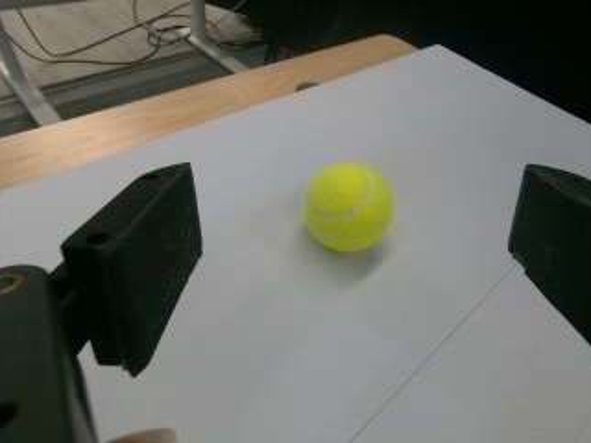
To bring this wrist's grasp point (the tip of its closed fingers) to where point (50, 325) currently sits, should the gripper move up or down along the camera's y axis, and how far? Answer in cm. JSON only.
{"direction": "down", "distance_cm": 2.0}

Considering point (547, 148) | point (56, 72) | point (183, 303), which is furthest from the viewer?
point (56, 72)

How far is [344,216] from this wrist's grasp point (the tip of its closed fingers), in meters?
0.163

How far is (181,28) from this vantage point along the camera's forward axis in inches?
84.45

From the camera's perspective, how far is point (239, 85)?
514 millimetres

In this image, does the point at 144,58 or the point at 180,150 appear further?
the point at 144,58

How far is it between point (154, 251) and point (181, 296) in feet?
0.661

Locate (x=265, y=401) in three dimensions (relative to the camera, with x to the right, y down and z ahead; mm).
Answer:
(-17, 103, 231)

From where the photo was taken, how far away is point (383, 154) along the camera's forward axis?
0.404 m

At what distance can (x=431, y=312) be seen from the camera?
0.915 feet

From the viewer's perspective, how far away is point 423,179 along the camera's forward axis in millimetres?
380

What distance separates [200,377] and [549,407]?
0.217 meters

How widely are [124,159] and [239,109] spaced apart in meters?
0.158

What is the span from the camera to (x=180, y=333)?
0.841 feet

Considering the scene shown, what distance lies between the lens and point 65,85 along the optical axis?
5.539 ft

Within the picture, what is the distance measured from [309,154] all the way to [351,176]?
5.02 inches

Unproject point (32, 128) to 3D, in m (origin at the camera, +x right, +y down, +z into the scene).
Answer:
(-0.915, -0.326, 1.478)

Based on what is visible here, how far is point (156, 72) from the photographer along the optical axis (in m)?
1.838

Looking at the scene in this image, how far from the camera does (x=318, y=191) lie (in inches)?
10.97

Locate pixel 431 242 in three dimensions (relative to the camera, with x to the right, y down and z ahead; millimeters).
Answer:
(113, 18, 325)

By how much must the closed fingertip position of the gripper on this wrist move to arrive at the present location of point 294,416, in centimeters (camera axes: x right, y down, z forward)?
(-1.4, 11.5, 11.9)

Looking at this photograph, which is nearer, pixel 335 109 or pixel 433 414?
pixel 433 414

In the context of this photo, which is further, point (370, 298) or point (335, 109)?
point (335, 109)

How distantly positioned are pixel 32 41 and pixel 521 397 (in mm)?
2315

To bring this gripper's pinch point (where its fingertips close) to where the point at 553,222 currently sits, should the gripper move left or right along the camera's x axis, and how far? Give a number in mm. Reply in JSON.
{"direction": "right", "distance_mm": 42}

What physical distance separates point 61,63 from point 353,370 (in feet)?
6.636

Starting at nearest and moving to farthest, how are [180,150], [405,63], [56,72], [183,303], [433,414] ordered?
1. [433,414]
2. [183,303]
3. [180,150]
4. [405,63]
5. [56,72]
